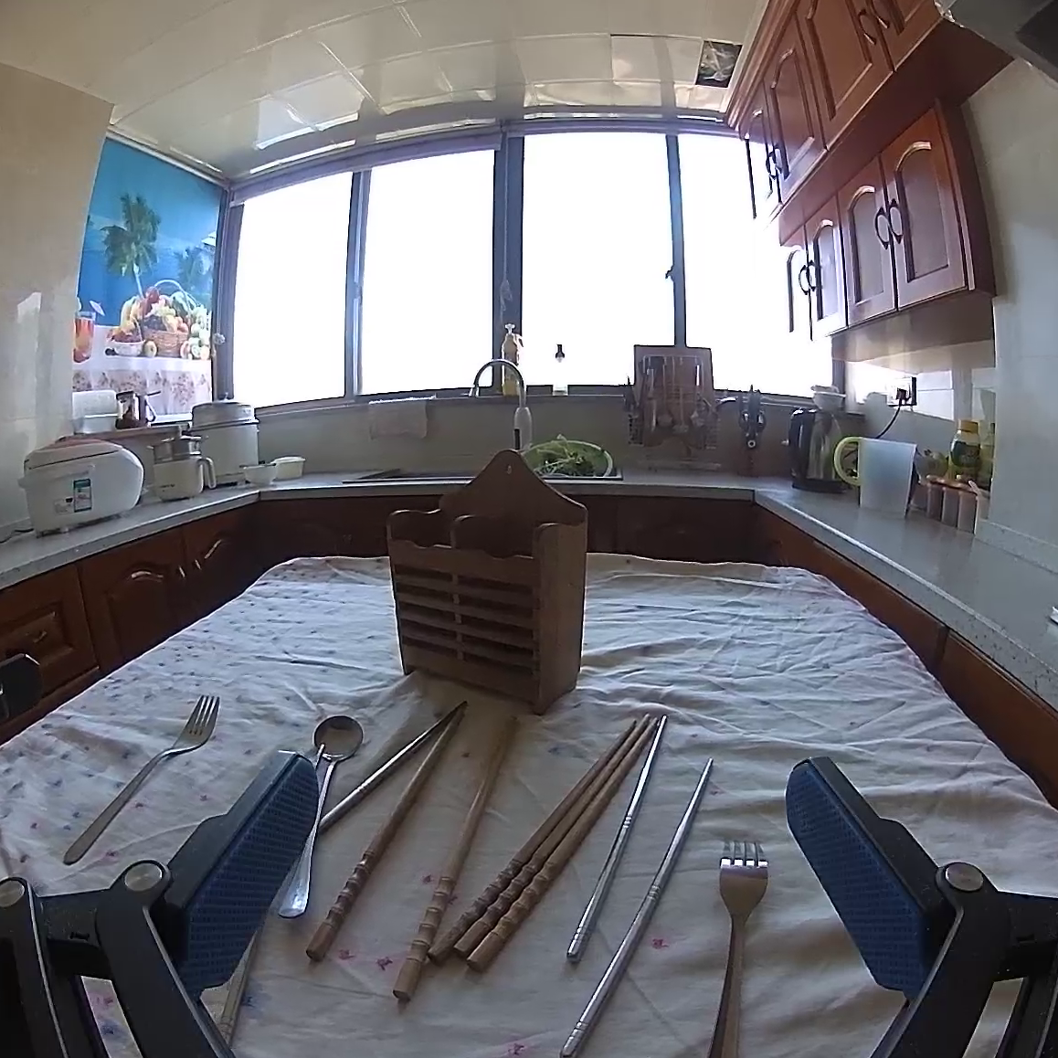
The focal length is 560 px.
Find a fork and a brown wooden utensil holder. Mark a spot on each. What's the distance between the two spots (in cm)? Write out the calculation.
Fork: at (145, 777), depth ≈ 29.0 cm
Brown wooden utensil holder: at (490, 598), depth ≈ 40.4 cm
Offset in the image plane ≈ 25.6 cm
Depth offset = 40.4 - 29.0 = 11.4 cm
Total distance = √(offset in the image plane² + depth offset²) = √(25.6² + 11.4²) = 28.0 cm
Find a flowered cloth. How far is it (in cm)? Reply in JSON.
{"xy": [767, 662], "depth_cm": 47.9}
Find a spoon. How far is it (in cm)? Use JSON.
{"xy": [338, 736], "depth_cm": 35.6}
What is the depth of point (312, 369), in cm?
213.2
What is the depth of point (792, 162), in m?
1.13
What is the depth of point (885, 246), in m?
0.93
